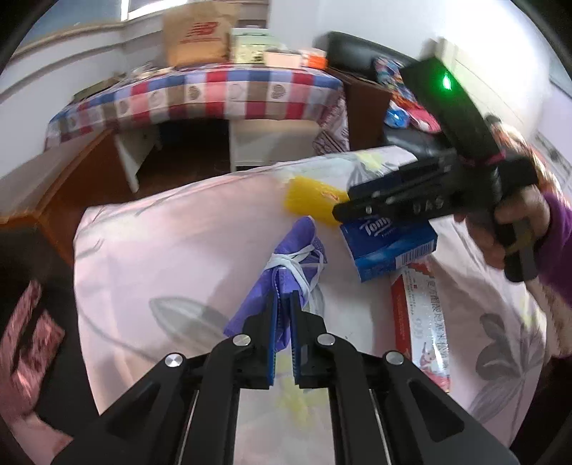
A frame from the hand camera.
Query: Camera-to-point 124,253 range (mm)?
Result: 161 mm.
Query: Camera-to-point 183,243 range (mm)?
Result: 180 mm.
Query: Camera-to-point 156,309 range (mm)?
Result: 141 mm.
